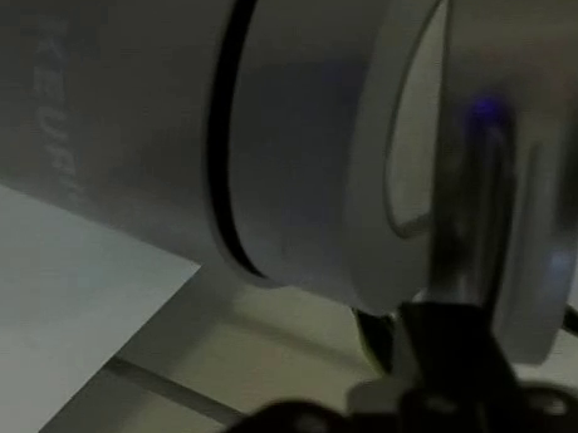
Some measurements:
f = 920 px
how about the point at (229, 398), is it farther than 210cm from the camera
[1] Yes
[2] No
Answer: 2
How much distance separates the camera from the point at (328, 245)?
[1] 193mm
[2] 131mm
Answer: 1
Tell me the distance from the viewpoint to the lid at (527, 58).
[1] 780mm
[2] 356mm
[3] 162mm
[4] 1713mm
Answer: 3
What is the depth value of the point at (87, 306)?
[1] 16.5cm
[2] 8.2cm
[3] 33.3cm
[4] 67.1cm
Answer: 4
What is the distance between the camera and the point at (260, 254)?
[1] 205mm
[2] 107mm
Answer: 1
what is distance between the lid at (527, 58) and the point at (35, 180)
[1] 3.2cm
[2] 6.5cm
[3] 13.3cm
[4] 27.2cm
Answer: 3
